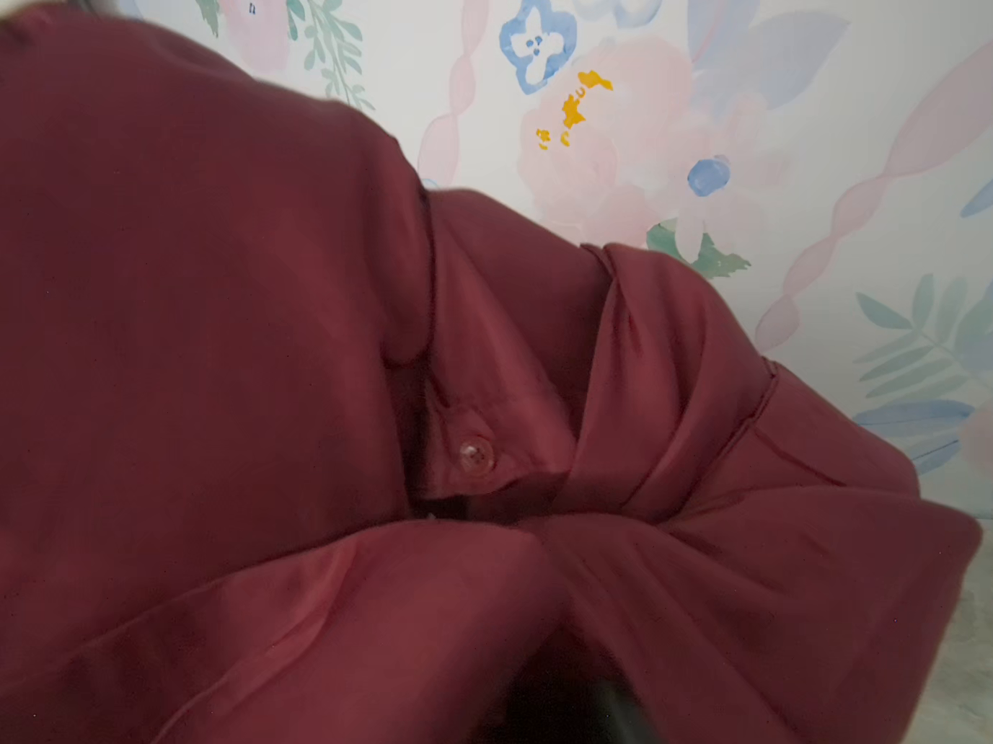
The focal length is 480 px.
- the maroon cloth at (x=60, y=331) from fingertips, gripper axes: 6.5 cm to the left; 6.7 cm up; 1.2 cm forward.
